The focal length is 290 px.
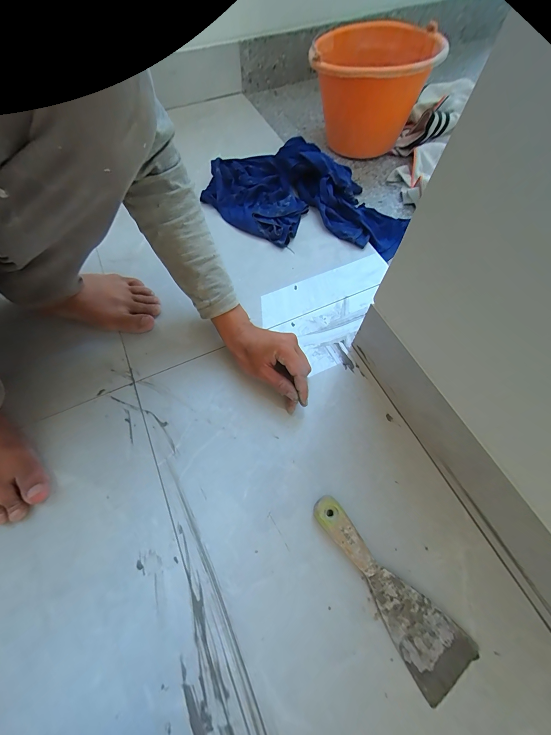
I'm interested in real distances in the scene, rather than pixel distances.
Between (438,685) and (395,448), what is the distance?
23.0 cm

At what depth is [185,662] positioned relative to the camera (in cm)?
29.3

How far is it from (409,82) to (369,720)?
93.2cm

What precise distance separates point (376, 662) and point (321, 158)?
754 millimetres

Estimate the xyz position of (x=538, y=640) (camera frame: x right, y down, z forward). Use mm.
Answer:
(275, 284, 300)

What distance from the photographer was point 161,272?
55.2cm

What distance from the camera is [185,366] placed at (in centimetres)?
43.5

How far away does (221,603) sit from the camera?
313mm

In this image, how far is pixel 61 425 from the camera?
40.0cm

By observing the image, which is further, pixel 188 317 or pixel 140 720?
pixel 188 317

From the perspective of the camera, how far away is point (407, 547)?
336 millimetres

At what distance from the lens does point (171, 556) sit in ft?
1.092

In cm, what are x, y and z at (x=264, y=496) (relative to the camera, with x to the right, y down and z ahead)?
(-1.4, 16.2, 36.1)

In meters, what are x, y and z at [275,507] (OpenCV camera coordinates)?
(0.000, 0.172, 0.355)

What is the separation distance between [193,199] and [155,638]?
491mm

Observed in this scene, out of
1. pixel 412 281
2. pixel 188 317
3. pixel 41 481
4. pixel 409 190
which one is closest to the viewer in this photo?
pixel 412 281

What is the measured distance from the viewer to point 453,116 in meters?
0.607

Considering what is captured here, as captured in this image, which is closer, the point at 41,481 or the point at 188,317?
the point at 41,481

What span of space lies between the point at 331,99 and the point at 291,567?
0.872 metres

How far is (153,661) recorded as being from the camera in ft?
0.963

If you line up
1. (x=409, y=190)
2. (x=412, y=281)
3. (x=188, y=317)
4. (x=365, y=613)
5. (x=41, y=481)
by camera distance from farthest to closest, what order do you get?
1. (x=409, y=190)
2. (x=188, y=317)
3. (x=41, y=481)
4. (x=365, y=613)
5. (x=412, y=281)

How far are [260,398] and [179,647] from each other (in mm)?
282
